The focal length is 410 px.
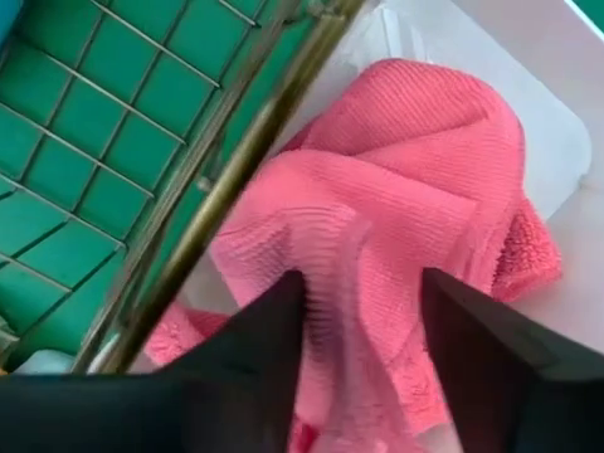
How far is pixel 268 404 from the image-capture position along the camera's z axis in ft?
0.217

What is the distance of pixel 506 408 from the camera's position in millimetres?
64

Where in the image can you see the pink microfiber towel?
[409,164]

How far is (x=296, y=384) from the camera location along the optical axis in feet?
0.299

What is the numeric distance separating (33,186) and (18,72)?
48 mm

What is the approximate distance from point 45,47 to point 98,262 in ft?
0.311

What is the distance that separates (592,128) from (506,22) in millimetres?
62

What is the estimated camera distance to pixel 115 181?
7.34 inches

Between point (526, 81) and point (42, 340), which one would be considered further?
point (42, 340)

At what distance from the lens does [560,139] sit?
6.98 inches

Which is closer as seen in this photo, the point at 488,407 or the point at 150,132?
the point at 488,407

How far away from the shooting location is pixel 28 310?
0.205 metres

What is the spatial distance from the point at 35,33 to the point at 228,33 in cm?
7.8

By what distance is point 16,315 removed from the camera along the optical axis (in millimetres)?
205

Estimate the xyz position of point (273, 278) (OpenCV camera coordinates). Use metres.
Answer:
(-0.007, 0.014, 0.107)

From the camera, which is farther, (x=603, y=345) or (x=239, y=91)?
(x=239, y=91)

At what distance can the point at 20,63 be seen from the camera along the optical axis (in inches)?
6.78

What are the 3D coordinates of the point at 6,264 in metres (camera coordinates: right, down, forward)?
(-0.140, 0.018, 0.198)
